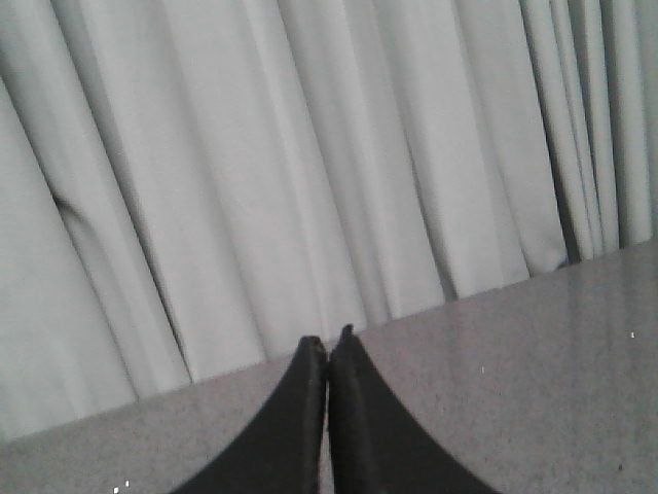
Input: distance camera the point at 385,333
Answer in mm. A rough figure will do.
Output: 724mm from the camera.
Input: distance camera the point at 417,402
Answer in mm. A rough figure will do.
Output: 562mm from the camera.
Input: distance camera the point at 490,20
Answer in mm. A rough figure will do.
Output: 758mm from the camera.
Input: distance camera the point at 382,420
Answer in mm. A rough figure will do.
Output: 78mm from the camera.
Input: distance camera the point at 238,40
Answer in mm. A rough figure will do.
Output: 645mm from the camera.
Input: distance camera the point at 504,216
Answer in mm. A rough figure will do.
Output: 789mm from the camera.
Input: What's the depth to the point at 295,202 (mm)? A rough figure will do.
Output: The depth is 686mm.
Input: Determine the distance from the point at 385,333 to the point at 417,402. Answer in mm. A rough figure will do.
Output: Straight line: 169mm.
